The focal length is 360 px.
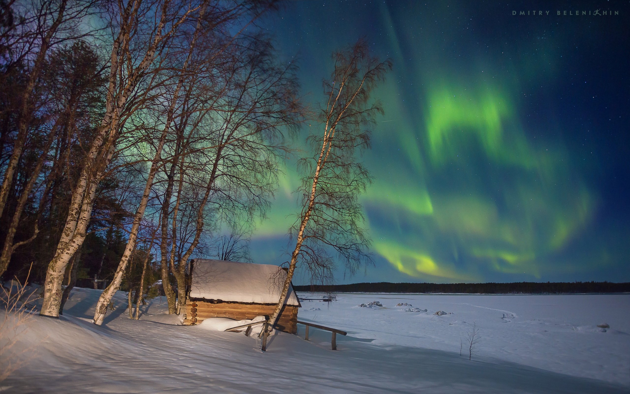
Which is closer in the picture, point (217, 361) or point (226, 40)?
point (217, 361)

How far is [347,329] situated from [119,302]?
1676 cm

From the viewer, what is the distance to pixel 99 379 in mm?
5355

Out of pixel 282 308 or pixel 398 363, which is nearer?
pixel 398 363

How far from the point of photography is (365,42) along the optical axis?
13438 millimetres

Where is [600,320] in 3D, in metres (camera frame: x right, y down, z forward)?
(24.92, 10.82, 31.66)

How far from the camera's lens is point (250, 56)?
49.1 feet

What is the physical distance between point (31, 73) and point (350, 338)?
19.3m

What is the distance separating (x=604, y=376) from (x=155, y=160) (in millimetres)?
19390

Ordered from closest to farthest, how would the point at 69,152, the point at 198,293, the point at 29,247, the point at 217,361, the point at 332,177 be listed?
the point at 217,361
the point at 69,152
the point at 332,177
the point at 198,293
the point at 29,247

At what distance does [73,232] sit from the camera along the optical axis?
8.77 m

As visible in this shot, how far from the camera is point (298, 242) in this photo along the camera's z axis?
12125 mm

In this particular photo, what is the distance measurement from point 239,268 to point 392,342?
9554 mm

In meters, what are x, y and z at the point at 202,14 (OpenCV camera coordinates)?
(-3.02, -4.90, 9.76)

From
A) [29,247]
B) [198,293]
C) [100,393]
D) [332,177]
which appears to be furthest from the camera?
[29,247]

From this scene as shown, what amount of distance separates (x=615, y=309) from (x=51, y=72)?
176 ft

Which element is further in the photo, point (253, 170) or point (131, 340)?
point (253, 170)

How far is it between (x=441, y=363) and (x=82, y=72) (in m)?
16.4

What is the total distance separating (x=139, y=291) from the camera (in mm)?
21297

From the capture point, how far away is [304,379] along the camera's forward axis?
300 inches

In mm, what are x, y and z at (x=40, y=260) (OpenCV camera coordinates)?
(-13867, 3201, 18312)

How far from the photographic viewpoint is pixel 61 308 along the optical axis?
13383 millimetres

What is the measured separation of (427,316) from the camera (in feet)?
120
